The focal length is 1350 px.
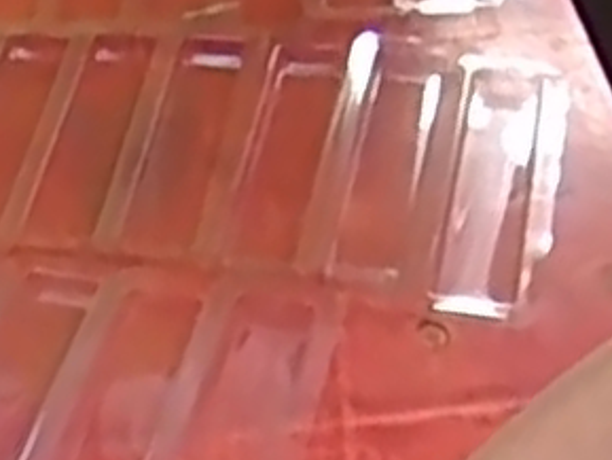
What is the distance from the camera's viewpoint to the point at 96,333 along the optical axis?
1.535 feet

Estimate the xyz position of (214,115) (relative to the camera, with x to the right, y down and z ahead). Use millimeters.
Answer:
(-37, -46, 542)

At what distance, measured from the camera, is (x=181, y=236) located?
1.627 feet

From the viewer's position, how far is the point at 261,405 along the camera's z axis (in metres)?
0.449

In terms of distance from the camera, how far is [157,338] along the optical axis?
0.465 m

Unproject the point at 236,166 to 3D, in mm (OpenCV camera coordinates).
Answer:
(-27, -25, 520)

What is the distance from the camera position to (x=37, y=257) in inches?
19.34

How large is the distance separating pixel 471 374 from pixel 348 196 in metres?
0.095

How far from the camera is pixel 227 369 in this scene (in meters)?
0.456

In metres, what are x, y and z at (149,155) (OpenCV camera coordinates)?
(-0.062, -0.029, 0.526)

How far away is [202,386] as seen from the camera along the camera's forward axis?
454 millimetres

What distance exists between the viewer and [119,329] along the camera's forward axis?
0.468 meters

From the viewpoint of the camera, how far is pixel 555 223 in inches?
19.94

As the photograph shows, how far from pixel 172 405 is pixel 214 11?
213 mm
